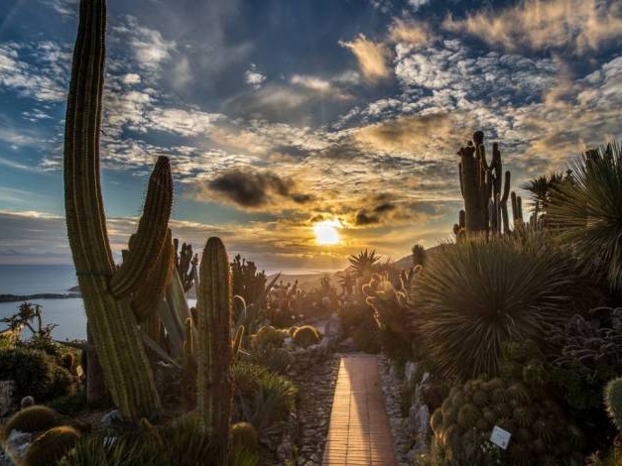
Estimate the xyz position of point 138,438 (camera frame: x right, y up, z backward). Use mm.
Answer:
(-1795, -2157, -4248)

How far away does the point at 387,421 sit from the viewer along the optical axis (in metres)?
6.78

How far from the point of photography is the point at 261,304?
46.8 ft

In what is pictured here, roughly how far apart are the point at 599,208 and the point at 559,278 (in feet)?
3.55

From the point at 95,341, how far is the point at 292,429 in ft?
10.8

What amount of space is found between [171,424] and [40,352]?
7.49 metres

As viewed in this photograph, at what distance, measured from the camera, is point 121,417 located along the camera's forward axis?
221 inches

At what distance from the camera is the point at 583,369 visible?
3.84m

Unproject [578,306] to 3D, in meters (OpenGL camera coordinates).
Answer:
(3.67, -1.02, -5.16)

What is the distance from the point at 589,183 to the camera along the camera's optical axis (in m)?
5.33

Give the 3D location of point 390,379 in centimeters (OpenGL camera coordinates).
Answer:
(185, -340, -902)

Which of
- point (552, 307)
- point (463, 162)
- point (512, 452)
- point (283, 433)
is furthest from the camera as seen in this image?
point (463, 162)

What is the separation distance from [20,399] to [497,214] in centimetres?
1353

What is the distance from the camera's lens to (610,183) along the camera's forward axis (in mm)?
5071

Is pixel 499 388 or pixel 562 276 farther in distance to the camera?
pixel 562 276

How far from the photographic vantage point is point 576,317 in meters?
4.39

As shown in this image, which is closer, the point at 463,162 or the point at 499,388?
the point at 499,388

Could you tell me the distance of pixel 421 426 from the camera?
580cm

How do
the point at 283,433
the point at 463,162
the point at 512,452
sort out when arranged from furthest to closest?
1. the point at 463,162
2. the point at 283,433
3. the point at 512,452

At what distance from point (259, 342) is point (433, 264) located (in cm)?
506

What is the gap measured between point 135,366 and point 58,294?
85.3 ft

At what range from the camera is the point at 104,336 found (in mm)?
5353

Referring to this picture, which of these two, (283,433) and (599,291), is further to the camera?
(283,433)
